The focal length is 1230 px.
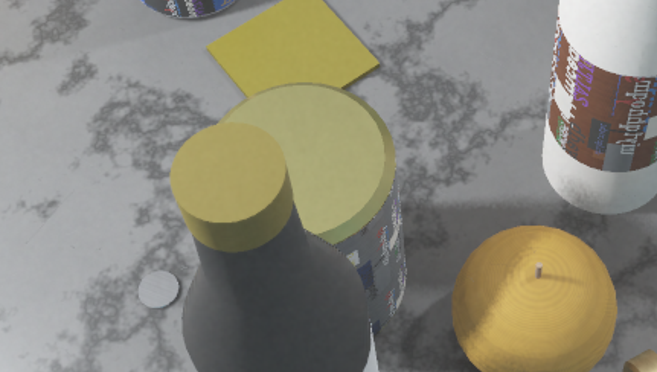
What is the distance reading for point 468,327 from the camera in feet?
1.614

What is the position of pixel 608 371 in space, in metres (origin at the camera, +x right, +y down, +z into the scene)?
(0.121, 0.080, 0.525)

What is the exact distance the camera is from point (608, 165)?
1.713 feet

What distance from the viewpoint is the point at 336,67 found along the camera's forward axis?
61.0cm

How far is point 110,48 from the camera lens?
2.076 feet

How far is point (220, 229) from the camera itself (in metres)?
0.319

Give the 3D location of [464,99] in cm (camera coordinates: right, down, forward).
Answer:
(6.6, -4.2, 59.9)

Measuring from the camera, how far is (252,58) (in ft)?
2.026

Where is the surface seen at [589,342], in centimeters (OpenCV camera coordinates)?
(10.3, 6.2, 48.2)

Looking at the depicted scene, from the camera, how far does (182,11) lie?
2.059ft

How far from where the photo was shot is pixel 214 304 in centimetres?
36.8

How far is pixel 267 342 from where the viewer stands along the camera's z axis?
37.1 cm
